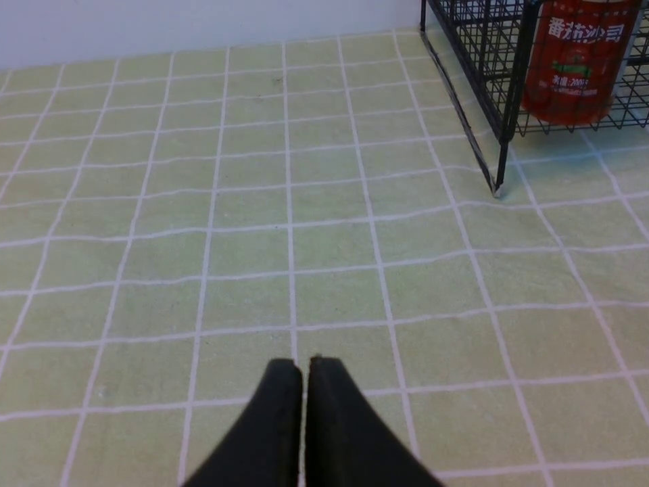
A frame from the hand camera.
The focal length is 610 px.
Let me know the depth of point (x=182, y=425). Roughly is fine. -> About 27cm
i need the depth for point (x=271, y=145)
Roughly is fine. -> About 43cm
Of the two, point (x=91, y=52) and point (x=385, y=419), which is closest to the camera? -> Point (x=385, y=419)
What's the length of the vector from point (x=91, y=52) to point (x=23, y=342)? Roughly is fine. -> About 33cm
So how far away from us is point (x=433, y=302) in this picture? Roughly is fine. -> About 31cm
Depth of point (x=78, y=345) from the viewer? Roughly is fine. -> About 30cm
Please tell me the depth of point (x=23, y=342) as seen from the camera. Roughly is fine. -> About 30cm
